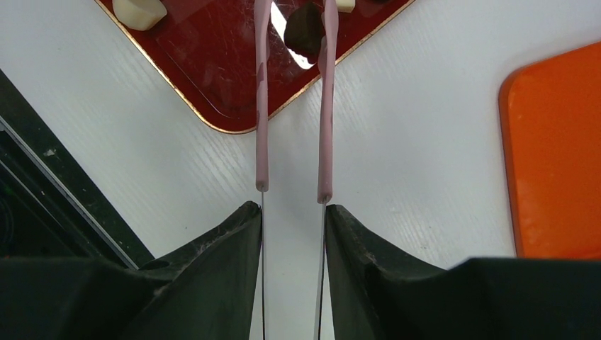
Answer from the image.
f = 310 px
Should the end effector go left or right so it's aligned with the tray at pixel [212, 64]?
left
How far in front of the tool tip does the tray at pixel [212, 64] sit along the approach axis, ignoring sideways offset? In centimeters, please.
11 cm
